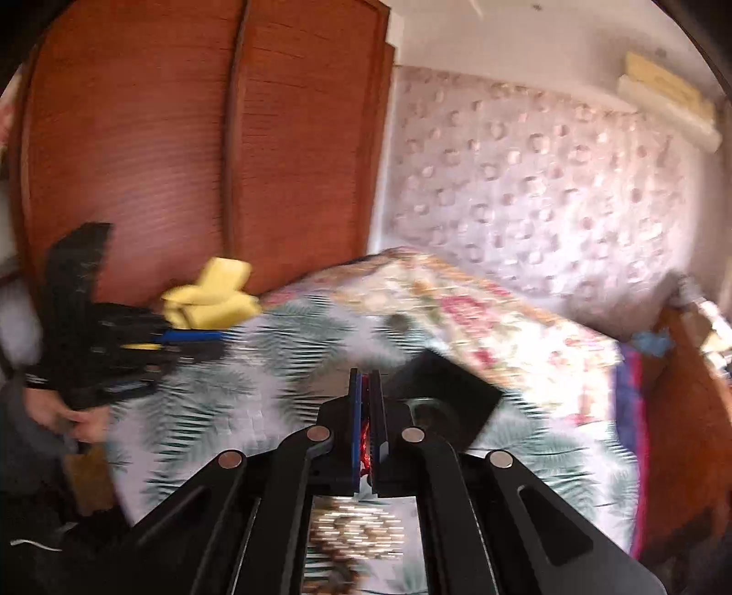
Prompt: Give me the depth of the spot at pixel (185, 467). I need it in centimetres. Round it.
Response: Roughly 23 cm

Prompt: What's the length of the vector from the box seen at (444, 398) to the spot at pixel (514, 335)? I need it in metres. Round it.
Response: Roughly 0.85 m

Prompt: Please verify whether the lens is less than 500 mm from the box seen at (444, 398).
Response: Yes

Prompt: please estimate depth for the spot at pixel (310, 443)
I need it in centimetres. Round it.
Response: Roughly 7 cm

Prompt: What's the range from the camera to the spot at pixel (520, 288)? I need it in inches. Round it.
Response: Roughly 75 in

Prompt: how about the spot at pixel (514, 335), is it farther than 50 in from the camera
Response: No

